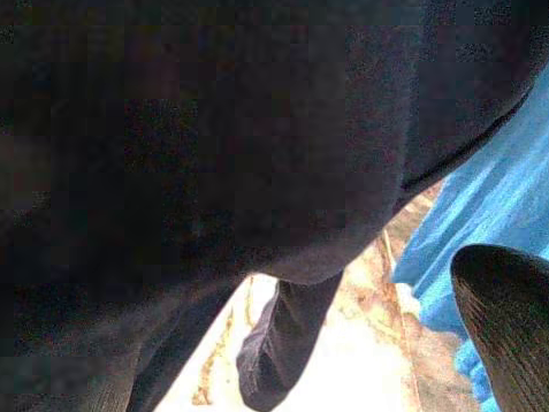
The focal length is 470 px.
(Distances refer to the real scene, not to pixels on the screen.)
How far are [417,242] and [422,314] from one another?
4.86 inches

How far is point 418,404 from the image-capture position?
719mm

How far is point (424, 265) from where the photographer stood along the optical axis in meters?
0.782

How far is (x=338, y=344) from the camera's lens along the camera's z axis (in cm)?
77.0

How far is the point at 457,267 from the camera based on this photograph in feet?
0.319

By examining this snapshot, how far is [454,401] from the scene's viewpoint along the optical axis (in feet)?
2.402

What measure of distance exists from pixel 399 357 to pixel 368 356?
0.054 meters

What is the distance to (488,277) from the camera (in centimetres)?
8.6

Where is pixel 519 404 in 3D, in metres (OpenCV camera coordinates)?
(0.040, 0.032, 0.073)

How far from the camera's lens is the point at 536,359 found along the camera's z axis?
0.069 m

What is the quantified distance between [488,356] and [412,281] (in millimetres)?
758

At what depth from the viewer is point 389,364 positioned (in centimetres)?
75.9

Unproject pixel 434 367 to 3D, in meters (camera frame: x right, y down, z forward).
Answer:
(0.267, 0.270, 0.765)

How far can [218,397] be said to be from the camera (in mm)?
685

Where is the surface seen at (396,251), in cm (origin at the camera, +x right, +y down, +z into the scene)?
(23.8, 8.9, 91.0)
